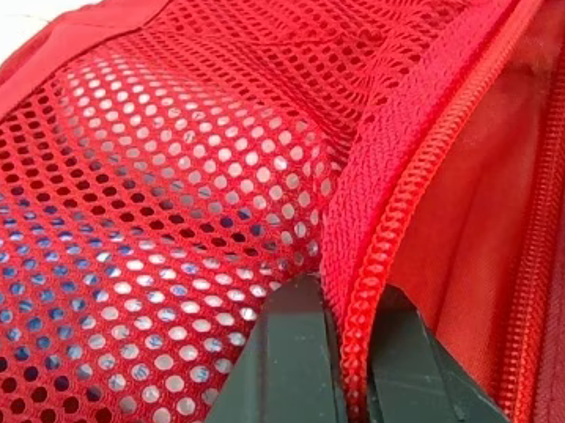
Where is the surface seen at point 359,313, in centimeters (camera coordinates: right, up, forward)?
(0.9, -1.2, 6.9)

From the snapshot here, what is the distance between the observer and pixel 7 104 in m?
0.13

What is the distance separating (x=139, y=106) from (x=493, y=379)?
0.08 meters

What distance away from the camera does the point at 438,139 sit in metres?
0.08

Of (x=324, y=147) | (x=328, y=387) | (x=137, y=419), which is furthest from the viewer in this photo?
(x=324, y=147)

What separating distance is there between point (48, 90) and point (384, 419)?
104 mm

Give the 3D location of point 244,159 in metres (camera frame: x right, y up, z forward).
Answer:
(-0.007, 0.009, 0.113)

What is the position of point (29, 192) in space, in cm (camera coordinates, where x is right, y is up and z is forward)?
(-4.7, 0.3, 11.3)

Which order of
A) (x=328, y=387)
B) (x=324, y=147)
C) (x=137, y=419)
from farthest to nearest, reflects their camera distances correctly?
(x=324, y=147) → (x=137, y=419) → (x=328, y=387)

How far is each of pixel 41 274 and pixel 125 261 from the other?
0.01 metres

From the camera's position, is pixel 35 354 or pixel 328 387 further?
pixel 35 354

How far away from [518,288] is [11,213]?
0.09m

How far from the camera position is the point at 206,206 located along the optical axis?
0.11m

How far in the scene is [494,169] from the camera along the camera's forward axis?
0.382 feet

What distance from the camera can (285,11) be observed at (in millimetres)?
143

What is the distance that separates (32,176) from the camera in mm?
116

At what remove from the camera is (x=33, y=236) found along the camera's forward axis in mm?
104

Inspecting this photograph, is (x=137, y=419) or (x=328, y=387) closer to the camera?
(x=328, y=387)

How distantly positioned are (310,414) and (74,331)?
0.158ft

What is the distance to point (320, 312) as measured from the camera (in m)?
0.07

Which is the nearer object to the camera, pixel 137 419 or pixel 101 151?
pixel 137 419

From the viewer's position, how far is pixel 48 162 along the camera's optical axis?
0.389ft

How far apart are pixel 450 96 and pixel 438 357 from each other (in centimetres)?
4.0
